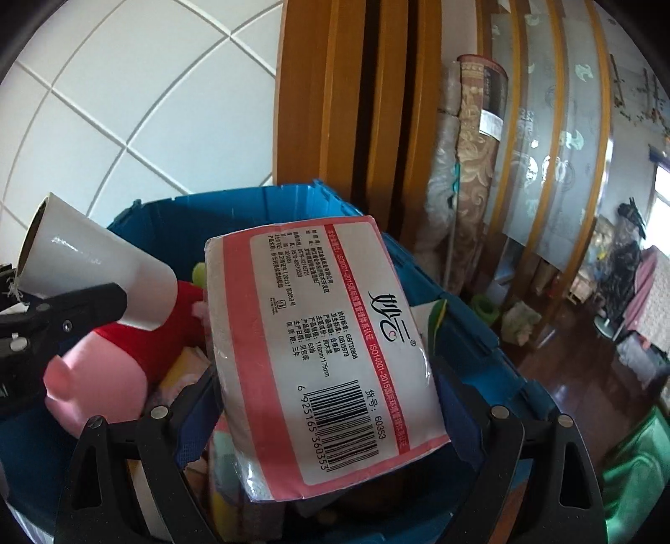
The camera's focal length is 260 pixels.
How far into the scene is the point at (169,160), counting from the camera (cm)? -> 55 centimetres
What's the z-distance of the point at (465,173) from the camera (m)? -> 0.77 metres
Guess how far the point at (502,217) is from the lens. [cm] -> 93 centimetres
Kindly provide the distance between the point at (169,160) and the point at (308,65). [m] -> 0.44 metres
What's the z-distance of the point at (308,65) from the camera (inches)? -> 18 inches
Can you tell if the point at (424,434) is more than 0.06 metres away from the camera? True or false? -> true
